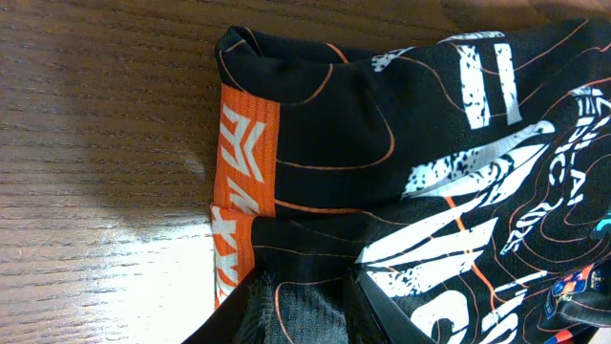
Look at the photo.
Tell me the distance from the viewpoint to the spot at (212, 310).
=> ~4.7 in
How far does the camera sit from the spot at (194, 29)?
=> ~3.5 in
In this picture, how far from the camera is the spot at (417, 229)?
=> ~3.6 in
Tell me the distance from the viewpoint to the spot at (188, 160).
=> ~3.9 in
